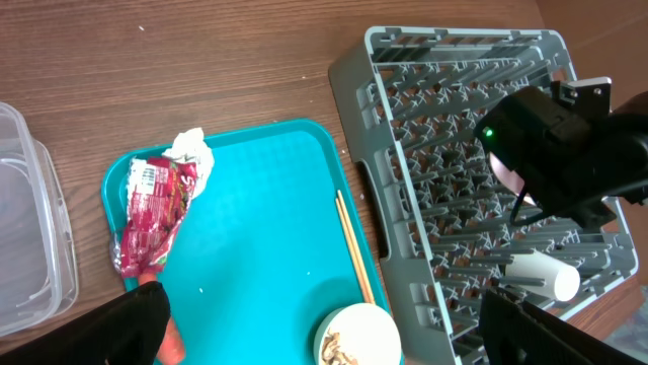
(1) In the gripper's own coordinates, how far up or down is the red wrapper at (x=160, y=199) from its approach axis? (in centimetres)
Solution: down 10.8 centimetres
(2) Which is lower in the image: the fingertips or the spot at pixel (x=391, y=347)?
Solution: the spot at pixel (x=391, y=347)
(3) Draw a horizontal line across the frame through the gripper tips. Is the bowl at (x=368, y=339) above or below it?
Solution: below
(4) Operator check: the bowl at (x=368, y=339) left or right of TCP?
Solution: right
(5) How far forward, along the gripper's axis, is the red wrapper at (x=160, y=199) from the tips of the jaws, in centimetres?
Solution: 25.5 centimetres
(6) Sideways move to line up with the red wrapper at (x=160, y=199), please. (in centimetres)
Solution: left 18.7 centimetres
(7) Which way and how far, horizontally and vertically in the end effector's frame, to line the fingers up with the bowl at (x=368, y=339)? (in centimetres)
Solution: right 6.0 centimetres, down 32.4 centimetres
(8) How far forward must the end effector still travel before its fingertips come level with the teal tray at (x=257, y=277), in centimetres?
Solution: 25.9 centimetres
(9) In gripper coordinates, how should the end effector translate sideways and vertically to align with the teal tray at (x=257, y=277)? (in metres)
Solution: left 0.087 metres, down 0.225 metres
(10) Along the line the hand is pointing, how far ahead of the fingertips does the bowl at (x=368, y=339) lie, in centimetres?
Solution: 24.5 centimetres
